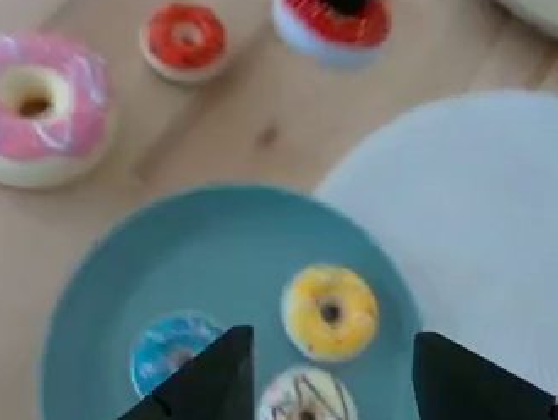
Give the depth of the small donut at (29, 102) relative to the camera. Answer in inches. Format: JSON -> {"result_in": 11.4}
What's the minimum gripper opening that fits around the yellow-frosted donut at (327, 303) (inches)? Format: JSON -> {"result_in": 2.0}
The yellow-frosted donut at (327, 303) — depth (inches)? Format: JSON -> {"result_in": 11.2}
